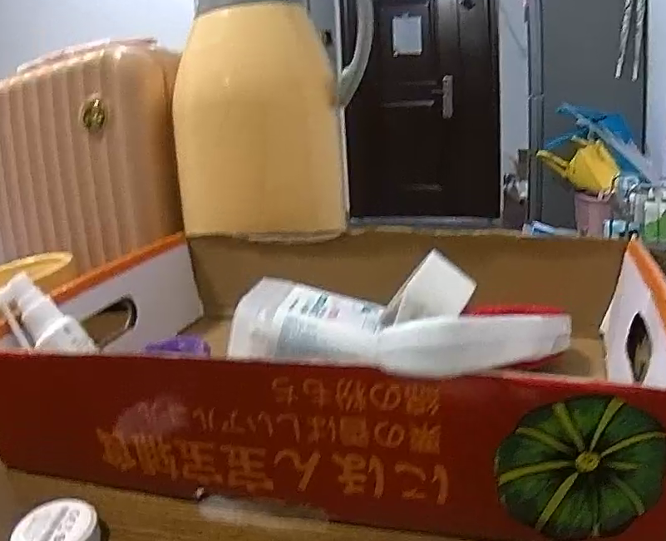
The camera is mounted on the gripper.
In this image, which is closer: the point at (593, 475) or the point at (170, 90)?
The point at (593, 475)
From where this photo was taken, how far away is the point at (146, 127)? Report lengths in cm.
49.3 cm
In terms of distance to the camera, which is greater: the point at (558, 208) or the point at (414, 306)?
The point at (558, 208)
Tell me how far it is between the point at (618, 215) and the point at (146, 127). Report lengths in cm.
188.6 cm
